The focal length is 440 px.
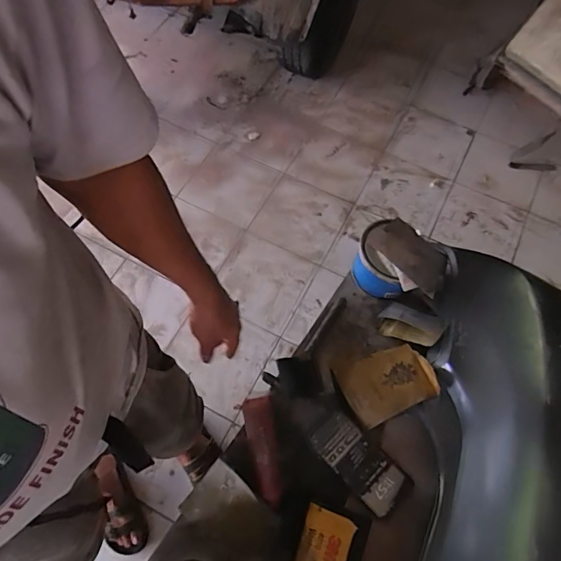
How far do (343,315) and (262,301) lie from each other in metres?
0.67

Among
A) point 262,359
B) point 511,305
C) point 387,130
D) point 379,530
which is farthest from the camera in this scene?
point 387,130

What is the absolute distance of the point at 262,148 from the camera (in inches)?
69.82

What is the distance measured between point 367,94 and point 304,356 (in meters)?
1.48

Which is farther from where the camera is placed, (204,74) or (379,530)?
(204,74)

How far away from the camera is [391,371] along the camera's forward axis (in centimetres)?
75.6

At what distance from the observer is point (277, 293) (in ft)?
4.93

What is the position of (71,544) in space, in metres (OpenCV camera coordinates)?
(-0.307, 0.388, 0.653)

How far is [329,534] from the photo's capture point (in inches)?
25.20

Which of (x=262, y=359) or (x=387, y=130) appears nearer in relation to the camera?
(x=262, y=359)

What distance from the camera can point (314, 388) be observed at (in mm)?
762

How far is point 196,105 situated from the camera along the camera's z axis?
186.5cm

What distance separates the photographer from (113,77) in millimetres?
267

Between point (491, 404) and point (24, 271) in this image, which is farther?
point (491, 404)

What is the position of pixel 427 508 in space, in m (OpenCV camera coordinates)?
(0.217, 0.335, 0.654)

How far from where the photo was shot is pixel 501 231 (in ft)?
5.32

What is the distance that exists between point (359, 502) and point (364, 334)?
10.98 inches

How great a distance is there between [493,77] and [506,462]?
1781 mm

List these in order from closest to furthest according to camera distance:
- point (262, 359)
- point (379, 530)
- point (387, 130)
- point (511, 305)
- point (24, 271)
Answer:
point (24, 271) → point (379, 530) → point (511, 305) → point (262, 359) → point (387, 130)

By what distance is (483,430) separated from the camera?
0.66 m

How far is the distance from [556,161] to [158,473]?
72.54 inches

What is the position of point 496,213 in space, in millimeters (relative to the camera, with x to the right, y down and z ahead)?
(809, -251, 1664)

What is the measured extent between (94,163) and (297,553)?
1.946 feet
